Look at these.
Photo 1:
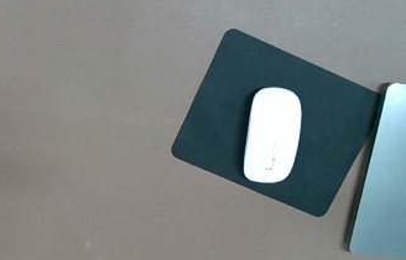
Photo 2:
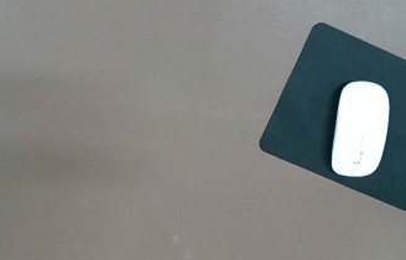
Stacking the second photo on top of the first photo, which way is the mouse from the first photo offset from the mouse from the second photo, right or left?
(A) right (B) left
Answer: (B)
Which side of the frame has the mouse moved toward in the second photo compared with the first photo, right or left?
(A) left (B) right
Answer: (B)
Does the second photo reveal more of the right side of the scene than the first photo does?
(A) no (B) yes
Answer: (A)
